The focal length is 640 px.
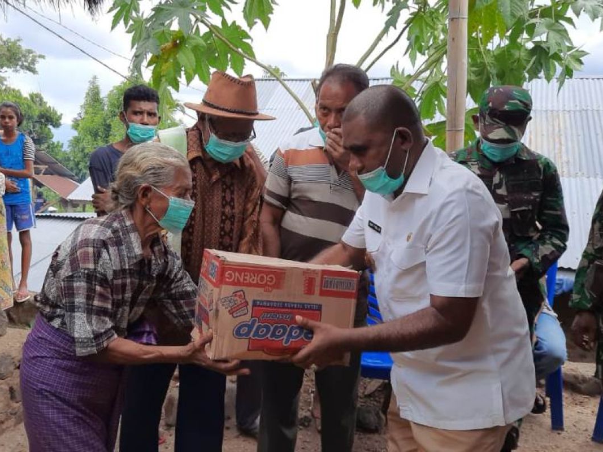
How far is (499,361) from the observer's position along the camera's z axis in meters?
1.83

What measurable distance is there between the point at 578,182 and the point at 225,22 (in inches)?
213

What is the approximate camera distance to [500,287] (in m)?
1.85

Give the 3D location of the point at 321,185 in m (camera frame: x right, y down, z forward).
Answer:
(0.08, -0.17, 2.74)

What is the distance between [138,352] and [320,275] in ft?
2.20

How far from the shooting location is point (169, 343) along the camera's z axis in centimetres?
261

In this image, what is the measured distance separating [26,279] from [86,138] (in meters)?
28.8

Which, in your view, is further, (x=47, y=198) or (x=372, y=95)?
(x=47, y=198)

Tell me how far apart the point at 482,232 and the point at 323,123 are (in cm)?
112

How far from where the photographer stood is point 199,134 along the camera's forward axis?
9.23ft

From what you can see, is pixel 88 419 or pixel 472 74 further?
pixel 472 74

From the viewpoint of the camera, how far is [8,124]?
6.30m

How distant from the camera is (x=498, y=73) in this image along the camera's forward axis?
364cm

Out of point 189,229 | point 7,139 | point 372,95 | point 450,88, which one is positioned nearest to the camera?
point 372,95

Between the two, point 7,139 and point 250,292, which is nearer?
point 250,292

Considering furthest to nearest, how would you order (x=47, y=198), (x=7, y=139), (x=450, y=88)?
(x=47, y=198)
(x=7, y=139)
(x=450, y=88)

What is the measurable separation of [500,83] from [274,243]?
173 centimetres

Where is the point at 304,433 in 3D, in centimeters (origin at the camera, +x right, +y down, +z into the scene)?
(2, 128, 397)

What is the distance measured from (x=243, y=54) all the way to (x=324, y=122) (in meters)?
1.46

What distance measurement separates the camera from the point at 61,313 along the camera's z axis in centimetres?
215

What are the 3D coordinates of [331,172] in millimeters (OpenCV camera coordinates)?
(128, -230, 2736)

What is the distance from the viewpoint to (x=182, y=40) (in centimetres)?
370

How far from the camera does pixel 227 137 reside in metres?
2.71
